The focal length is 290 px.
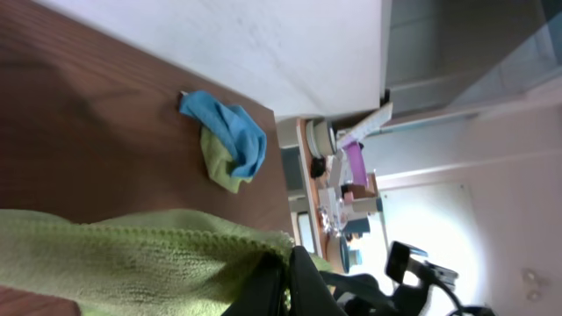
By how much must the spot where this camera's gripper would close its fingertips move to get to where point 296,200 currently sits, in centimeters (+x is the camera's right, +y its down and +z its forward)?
(5.8, 15.1, 117.0)

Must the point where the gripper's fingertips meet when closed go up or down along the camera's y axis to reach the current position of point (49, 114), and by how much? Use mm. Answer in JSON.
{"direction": "up", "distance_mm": 78}

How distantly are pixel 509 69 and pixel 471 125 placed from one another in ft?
5.02

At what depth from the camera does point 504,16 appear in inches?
32.16

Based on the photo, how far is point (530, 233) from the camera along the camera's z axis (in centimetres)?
266.8

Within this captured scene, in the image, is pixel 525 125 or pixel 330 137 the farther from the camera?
pixel 525 125

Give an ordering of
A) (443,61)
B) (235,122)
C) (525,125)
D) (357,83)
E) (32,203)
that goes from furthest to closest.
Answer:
(525,125)
(443,61)
(357,83)
(235,122)
(32,203)

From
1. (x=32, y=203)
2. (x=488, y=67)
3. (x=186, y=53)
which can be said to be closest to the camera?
(x=32, y=203)

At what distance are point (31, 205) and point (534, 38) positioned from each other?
1430 millimetres

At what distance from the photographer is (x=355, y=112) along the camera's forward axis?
4.760ft

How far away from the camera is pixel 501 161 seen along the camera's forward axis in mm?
2652

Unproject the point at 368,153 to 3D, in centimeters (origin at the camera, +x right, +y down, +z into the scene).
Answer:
(86.8, -5.7, 291.5)

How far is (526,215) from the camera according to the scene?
2660 millimetres

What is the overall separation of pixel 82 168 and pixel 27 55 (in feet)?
0.39

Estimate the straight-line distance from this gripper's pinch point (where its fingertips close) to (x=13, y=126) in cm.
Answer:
29.5

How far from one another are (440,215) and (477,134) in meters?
0.88

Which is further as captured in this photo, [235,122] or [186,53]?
[235,122]

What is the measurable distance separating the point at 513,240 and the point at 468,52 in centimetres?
254.5

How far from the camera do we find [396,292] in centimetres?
30.0

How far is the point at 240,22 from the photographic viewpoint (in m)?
0.45

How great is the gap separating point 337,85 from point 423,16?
30.4 centimetres

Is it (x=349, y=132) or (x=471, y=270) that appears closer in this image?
(x=349, y=132)

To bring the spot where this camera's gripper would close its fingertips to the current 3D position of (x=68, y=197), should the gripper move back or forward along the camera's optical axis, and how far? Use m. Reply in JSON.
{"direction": "forward", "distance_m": 0.192}

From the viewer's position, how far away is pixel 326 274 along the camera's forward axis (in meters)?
0.29

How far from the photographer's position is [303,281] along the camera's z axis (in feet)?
0.22

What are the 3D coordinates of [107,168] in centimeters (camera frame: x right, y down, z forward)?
(-20.9, 1.1, 33.6)

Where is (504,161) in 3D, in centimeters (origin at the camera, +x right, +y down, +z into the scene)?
(207.3, 2.1, 264.6)
